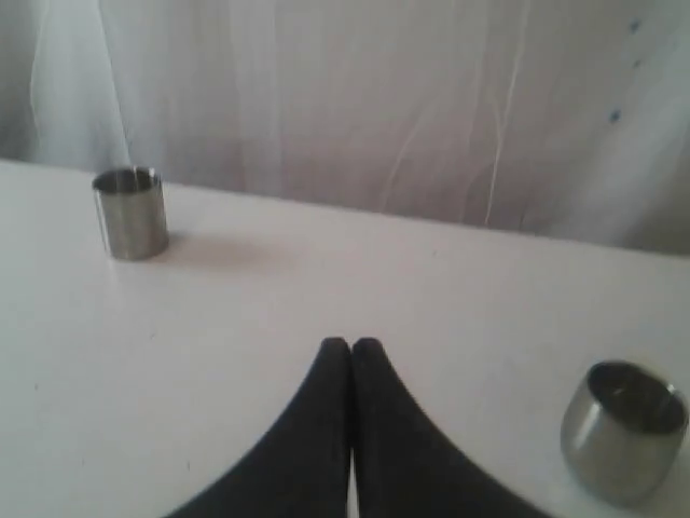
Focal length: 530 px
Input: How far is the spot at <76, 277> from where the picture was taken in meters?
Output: 0.582 m
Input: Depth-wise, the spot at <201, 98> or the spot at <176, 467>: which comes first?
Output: the spot at <176, 467>
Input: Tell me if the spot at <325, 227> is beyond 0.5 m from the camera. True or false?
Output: true
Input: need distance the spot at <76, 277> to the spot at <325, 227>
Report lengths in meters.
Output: 0.309 m
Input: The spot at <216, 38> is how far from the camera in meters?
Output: 0.765 m
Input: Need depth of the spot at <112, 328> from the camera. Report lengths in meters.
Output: 0.514 m
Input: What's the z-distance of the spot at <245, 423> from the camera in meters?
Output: 0.425 m
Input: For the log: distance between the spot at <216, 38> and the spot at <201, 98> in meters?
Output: 0.095 m
